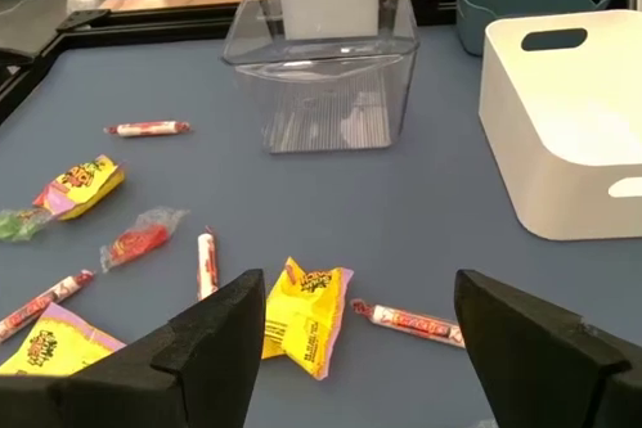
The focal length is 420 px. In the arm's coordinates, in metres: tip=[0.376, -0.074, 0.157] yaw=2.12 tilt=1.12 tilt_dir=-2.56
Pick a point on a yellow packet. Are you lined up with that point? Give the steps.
Yellow packet: pixel (305, 315)
Where the gripper would land if lowered vertically: below the image
Error right in the image ≈ -0.032 m
Error up in the image ≈ 0.077 m
Image right, in the arm's axes = (cos(yaw), sin(yaw)) = (cos(2.12), sin(2.12)) = (-0.522, 0.853)
Image up, in the arm's axes = (-sin(yaw), cos(yaw)) = (-0.853, -0.522)
Move = error right · image right + error up · image up = -0.032 · (-0.522, 0.853) + 0.077 · (-0.853, -0.522) = (-0.049, -0.067) m
New position = tip + move = (0.376, -0.074) + (-0.049, -0.067) = (0.327, -0.141) m
Distance to move = √((-0.049)² + (-0.067)²) = 0.083 m
Lined up (within 0.02 m)? 0.083 ≥ 0.02, so no
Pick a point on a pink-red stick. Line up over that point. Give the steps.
Pink-red stick: pixel (411, 324)
Where the gripper would land if lowered vertically: below the image
Error right in the image ≈ 0.035 m
Error up in the image ≈ 0.077 m
Image right, in the arm's axes = (cos(yaw), sin(yaw)) = (cos(2.12), sin(2.12)) = (-0.522, 0.853)
Image up, in the arm's axes = (-sin(yaw), cos(yaw)) = (-0.853, -0.522)
Move = error right · image right + error up · image up = 0.035 · (-0.522, 0.853) + 0.077 · (-0.853, -0.522) = (-0.084, -0.010) m
New position = tip + move = (0.376, -0.074) + (-0.084, -0.010) = (0.292, -0.084) m
Distance to move = √((-0.084)² + (-0.010)²) = 0.085 m
Lined up to begin with (within 0.02 m)? 0.085 ≥ 0.02, so no
